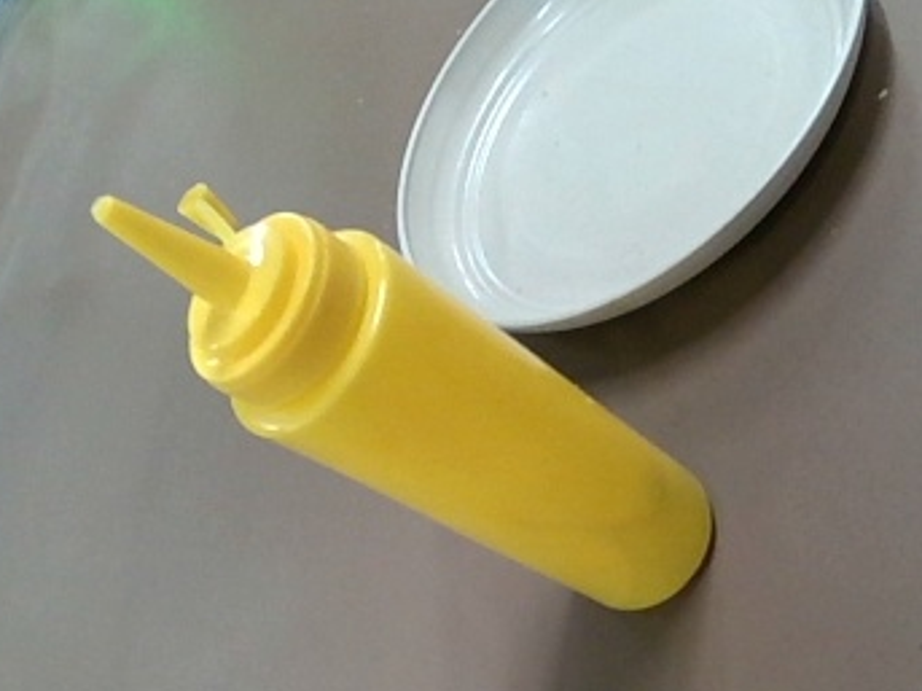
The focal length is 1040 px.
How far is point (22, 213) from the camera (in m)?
0.739
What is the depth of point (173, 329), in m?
0.545
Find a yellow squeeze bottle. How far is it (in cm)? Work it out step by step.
Pixel: (345, 356)
Edge pixels: (352, 477), (444, 291)
Apparent size = √((444 - 352)² + (477 - 291)²) = 208 px
True size ≈ 4.5 cm
Distance = focal length · true size / apparent size = 1040 · 4.5 / 208 = 22.5 cm
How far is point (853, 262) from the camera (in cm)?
31.2
